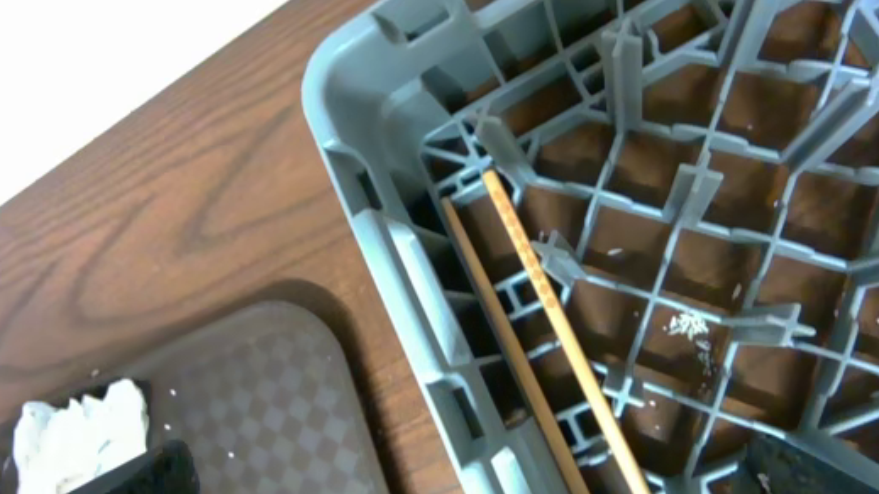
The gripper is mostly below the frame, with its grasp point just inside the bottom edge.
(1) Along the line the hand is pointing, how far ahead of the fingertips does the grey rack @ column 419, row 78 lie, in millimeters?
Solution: 185
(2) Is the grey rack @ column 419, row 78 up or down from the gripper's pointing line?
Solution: up
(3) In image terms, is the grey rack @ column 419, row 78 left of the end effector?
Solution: yes
